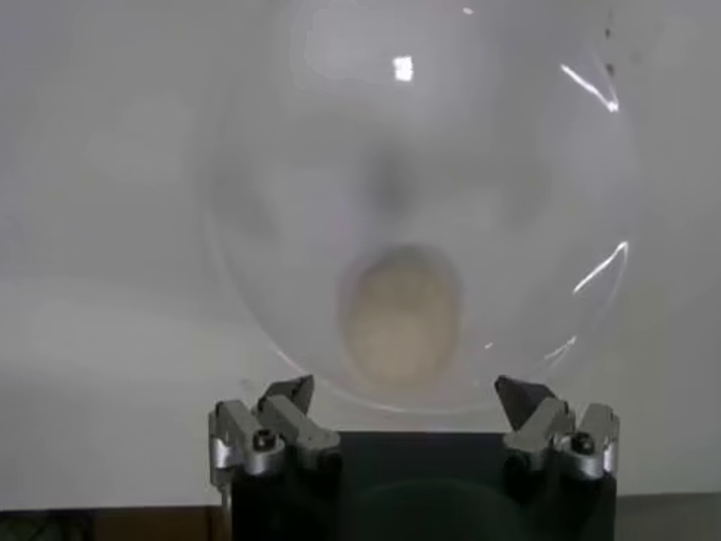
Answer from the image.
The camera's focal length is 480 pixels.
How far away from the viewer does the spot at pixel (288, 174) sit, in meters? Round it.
0.34 m
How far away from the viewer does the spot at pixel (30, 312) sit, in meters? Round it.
0.32 m
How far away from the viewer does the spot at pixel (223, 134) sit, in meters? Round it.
0.33 m
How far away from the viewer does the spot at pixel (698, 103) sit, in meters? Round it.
0.39 m
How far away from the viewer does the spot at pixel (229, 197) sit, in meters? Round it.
0.33 m
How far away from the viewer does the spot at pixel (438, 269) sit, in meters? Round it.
0.36 m
